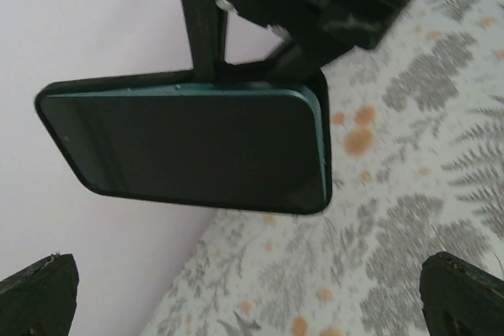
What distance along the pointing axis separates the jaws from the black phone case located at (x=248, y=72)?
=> 7.9 centimetres
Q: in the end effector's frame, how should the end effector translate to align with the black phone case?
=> right 0.0 centimetres and up 3.4 centimetres
